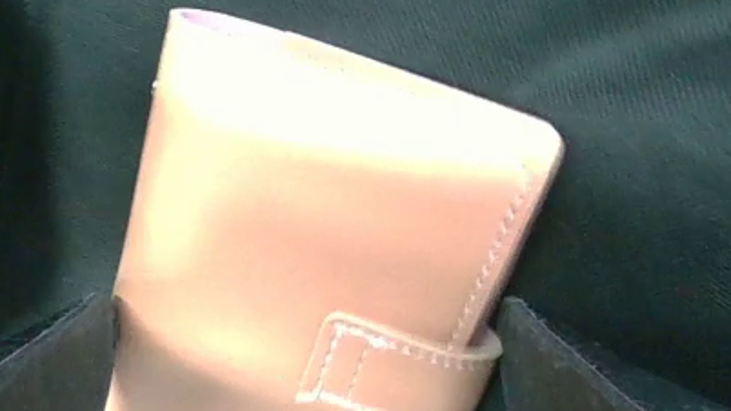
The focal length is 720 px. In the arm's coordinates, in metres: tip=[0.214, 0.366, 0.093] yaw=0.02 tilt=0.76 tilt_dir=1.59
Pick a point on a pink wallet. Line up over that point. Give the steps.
Pink wallet: at (324, 359)
Going straight down, the gripper lands at: (303, 314)
Gap right in the picture: about 0.004 m
Gap up in the picture: about -0.007 m
Picture right, in the arm's axes = (cos(yaw), sin(yaw)) = (cos(0.02), sin(0.02)) = (1.000, 0.020)
Picture up, in the arm's axes = (-sin(yaw), cos(yaw)) = (-0.020, 1.000)
Move = gap right * picture right + gap up * picture up = 0.004 * (1.000, 0.020) + (-0.007) * (-0.020, 1.000) = (0.004, -0.007) m
Goal = tip + move = (0.214, 0.366) + (0.004, -0.007) = (0.218, 0.359) m
Length of the move = sqrt(0.004^2 + (-0.007)^2) = 0.008 m
Already lined up (within 0.02 m)? 0.008 < 0.02, so yes
